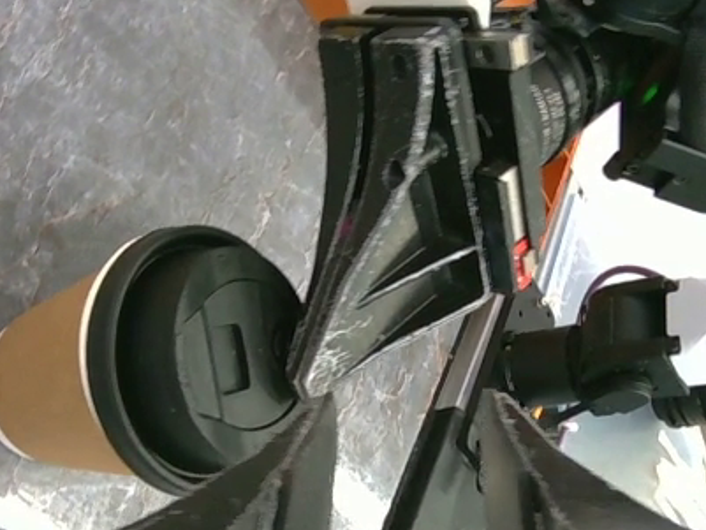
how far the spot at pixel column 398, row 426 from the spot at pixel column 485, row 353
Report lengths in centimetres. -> It comes to 12.2 cm.
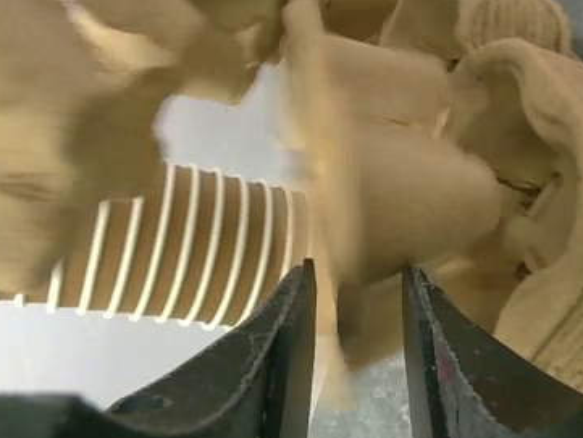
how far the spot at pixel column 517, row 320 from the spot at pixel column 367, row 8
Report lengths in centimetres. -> It comes to 10.1 cm.
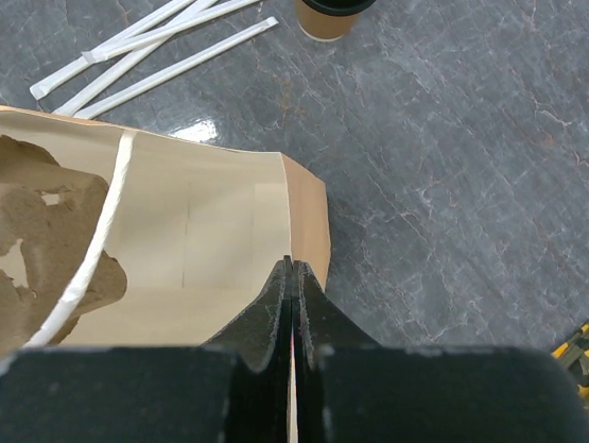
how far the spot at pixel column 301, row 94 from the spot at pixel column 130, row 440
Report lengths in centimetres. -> It comes to 44.5 cm.
